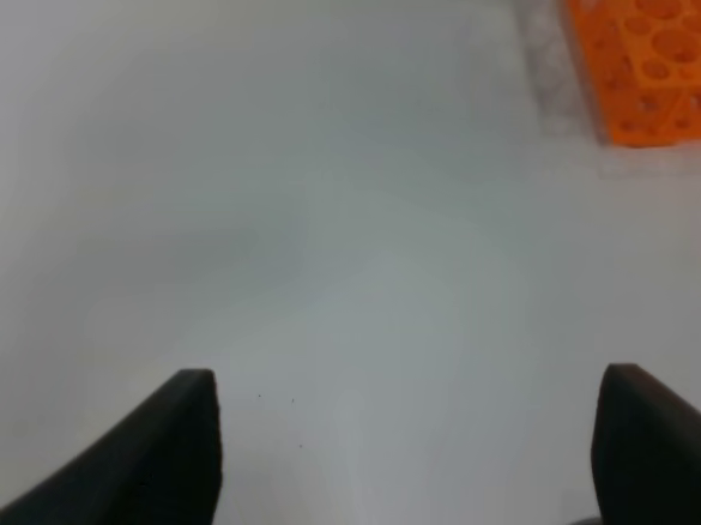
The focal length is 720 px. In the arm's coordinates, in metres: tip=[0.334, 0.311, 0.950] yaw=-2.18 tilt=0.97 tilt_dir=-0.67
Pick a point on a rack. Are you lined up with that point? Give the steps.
Rack: at (671, 47)
Where the gripper would land if lowered vertically: below the picture
Gap right in the picture ≈ 0.176 m
Gap up in the picture ≈ 0.280 m
Picture right, in the arm's axes = (cos(yaw), sin(yaw)) = (cos(-2.18), sin(-2.18)) = (-0.572, -0.820)
Picture up, in the arm's axes = (-sin(yaw), cos(yaw)) = (0.820, -0.572)
Move = gap right × picture right + gap up × picture up = 0.176 × (-0.572, -0.820) + 0.280 × (0.820, -0.572) = (0.129, -0.304) m
Goal = tip + move = (0.334, 0.311) + (0.129, -0.304) = (0.463, 0.007) m
Distance to move = √(0.129² + (-0.304)²) = 0.330 m
Lined up (within 0.02 m)? 0.330 ≥ 0.02, so no
